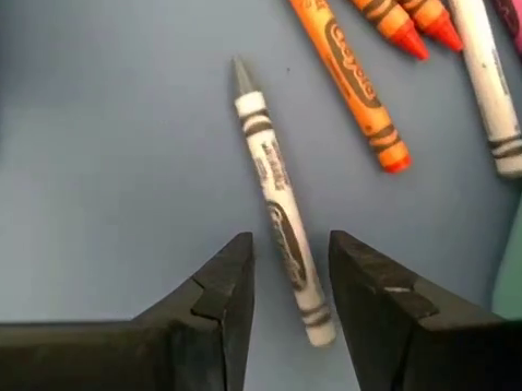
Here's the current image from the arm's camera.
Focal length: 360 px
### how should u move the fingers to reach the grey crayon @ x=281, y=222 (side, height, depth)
0.003 m to the left / 0.011 m up / 0.000 m forward.

